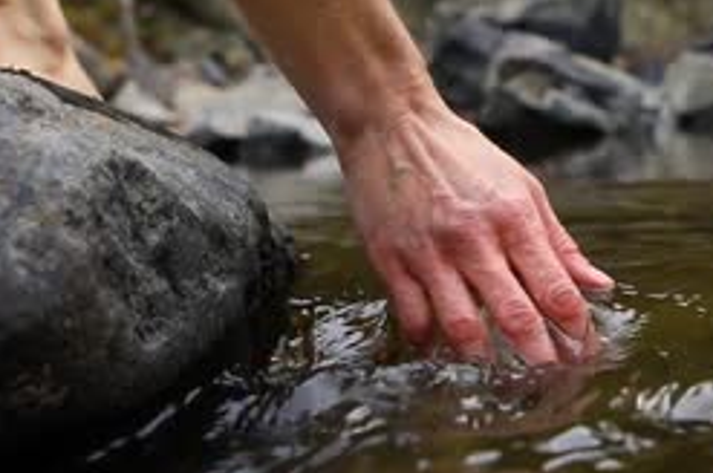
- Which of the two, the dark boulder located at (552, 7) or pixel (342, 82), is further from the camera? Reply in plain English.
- It's the dark boulder located at (552, 7).
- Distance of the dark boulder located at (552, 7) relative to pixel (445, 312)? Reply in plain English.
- 3779 millimeters or so.
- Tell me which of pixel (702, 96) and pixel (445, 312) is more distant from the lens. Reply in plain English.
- Farther: pixel (702, 96)
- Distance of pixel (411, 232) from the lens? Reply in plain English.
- It's roughly 661 millimeters from the lens.
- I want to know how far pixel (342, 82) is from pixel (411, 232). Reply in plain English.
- Roughly 74 millimeters.
